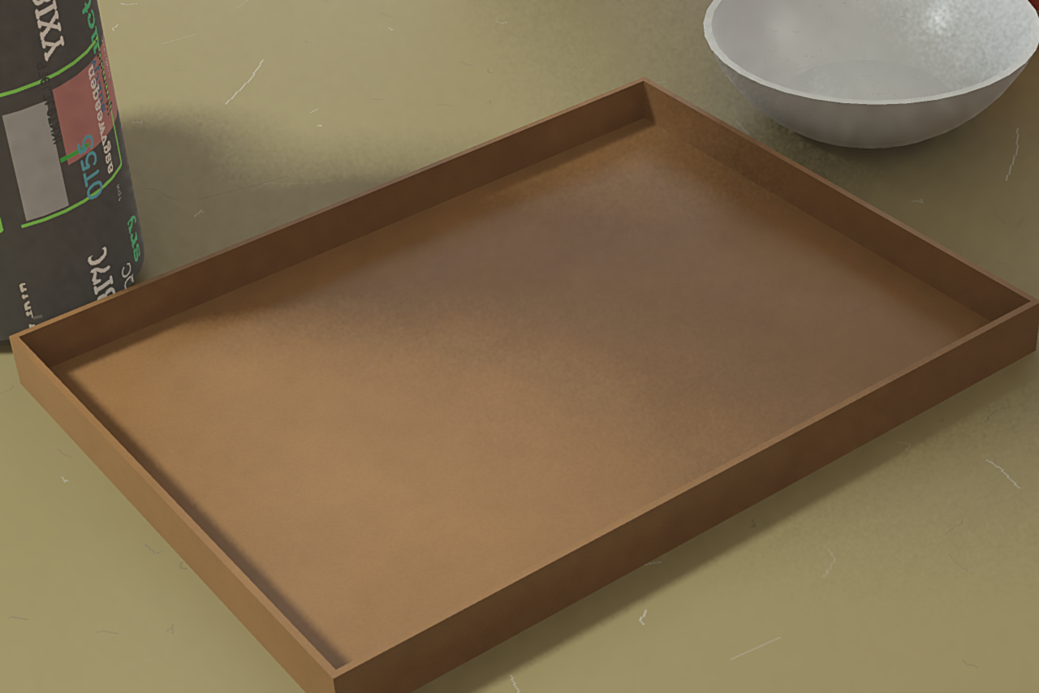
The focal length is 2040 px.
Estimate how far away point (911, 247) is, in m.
0.687
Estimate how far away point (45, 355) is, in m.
0.672
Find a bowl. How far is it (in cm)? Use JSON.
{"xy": [872, 62], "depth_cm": 81.3}
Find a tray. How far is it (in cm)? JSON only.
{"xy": [510, 379], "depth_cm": 65.6}
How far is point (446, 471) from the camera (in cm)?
62.0
